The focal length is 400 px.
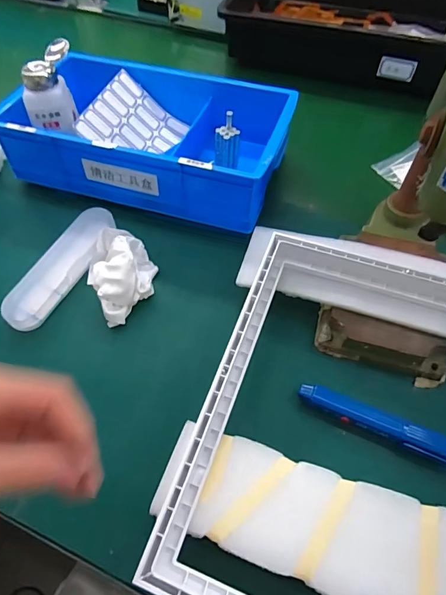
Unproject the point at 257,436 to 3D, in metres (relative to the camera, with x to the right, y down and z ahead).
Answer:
(0.032, 0.131, 0.374)

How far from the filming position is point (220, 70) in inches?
30.94

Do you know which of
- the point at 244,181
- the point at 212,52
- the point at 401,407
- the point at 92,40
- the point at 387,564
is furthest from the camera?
the point at 92,40

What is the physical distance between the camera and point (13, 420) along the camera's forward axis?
211 mm

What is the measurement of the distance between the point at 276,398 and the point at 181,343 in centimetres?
11.5

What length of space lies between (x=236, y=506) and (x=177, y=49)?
84.2 centimetres

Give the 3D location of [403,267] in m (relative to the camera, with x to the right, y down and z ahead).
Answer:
(0.174, -0.028, 0.394)

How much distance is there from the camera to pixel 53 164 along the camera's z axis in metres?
0.501

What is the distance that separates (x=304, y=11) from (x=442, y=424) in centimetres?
76.5

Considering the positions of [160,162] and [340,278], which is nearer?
[340,278]

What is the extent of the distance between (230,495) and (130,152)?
37.1cm

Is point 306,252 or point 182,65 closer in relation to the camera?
point 306,252

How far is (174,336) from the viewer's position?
434 millimetres

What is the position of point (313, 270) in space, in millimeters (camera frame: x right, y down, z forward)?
(93, -27, 419)

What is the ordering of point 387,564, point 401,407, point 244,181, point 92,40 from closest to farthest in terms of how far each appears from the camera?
1. point 387,564
2. point 401,407
3. point 244,181
4. point 92,40

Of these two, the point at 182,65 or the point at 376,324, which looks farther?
the point at 182,65

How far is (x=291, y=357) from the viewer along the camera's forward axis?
419 mm

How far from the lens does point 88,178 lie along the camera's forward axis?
1.651 feet

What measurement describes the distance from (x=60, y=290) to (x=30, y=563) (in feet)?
1.852

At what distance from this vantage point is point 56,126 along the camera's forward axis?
0.504 m

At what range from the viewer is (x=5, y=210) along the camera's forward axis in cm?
52.8

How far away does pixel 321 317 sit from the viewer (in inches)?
17.01

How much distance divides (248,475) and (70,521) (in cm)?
16.4
